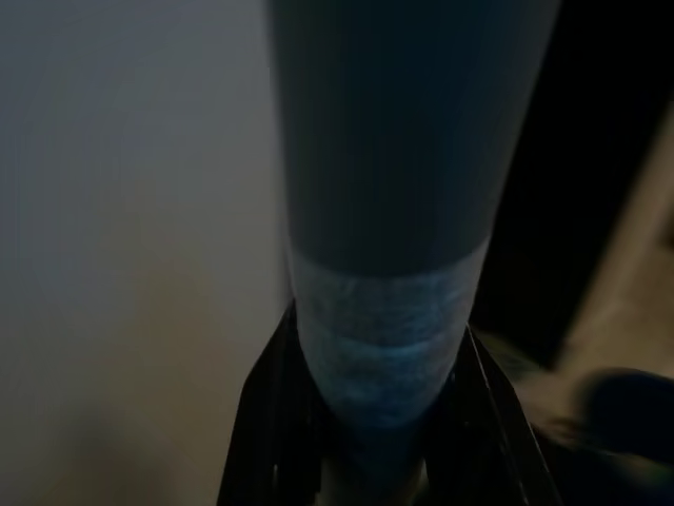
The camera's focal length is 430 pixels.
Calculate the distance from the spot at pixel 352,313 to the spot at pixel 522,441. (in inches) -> 1.3
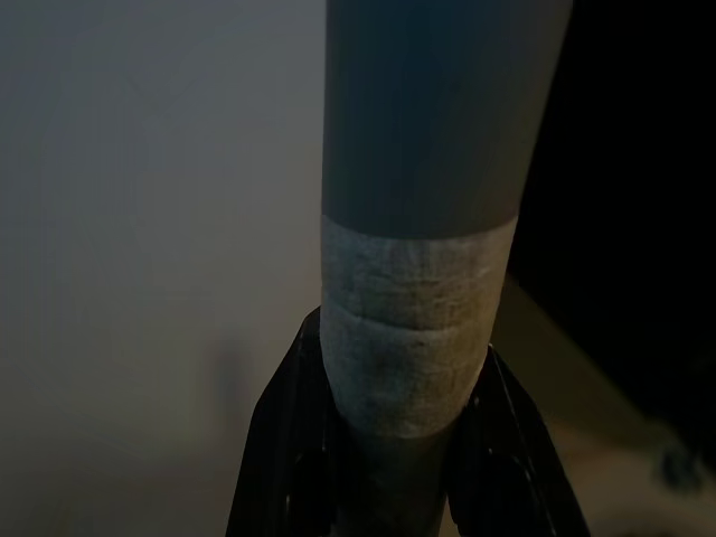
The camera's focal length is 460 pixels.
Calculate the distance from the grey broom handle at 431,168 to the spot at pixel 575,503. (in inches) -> 1.9
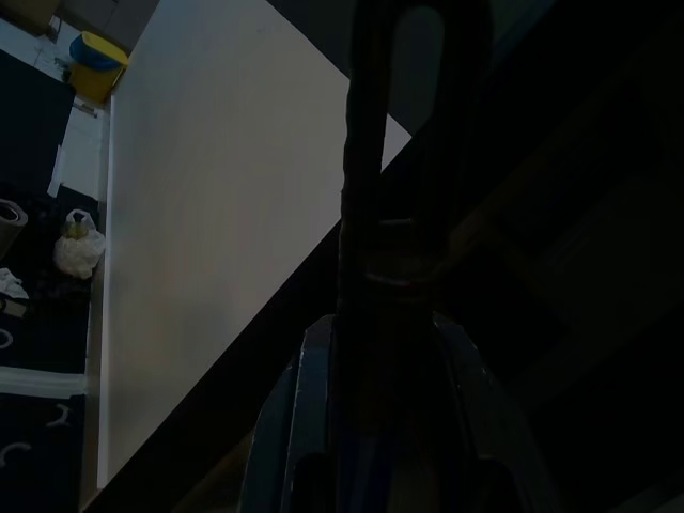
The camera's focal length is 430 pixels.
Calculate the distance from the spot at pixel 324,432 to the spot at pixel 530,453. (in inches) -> 1.2
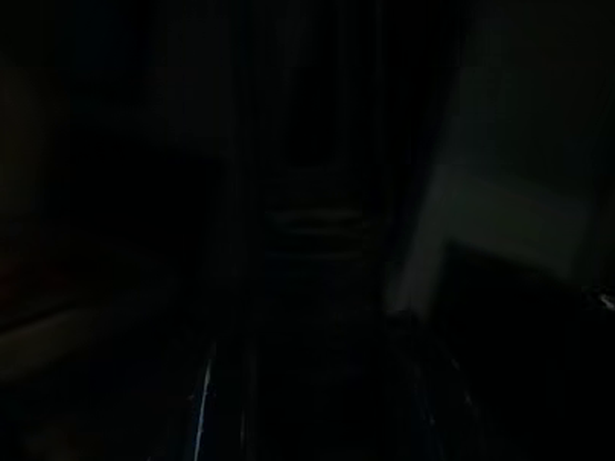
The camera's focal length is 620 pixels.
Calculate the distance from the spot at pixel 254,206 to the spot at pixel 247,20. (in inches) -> 0.9
